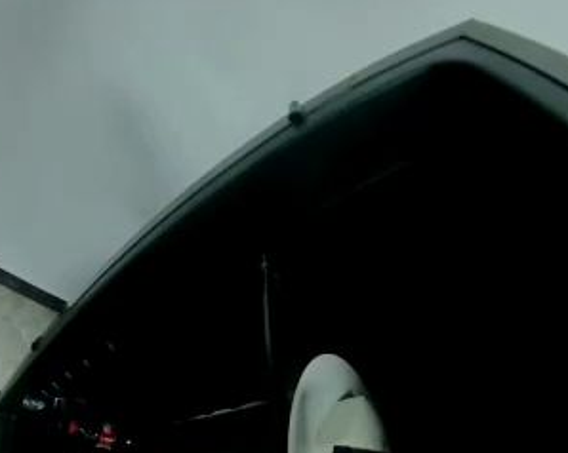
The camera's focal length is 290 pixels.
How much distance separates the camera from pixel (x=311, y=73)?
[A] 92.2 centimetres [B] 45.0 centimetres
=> B
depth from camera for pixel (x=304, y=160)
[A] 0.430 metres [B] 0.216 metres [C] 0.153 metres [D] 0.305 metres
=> C
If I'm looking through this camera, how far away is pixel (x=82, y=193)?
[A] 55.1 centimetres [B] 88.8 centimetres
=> A
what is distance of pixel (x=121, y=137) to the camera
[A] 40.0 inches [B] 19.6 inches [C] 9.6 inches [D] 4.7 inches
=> B
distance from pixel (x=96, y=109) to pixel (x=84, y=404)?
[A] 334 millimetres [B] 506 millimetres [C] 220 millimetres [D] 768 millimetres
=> B
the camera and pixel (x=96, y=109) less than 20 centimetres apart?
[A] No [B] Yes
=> A
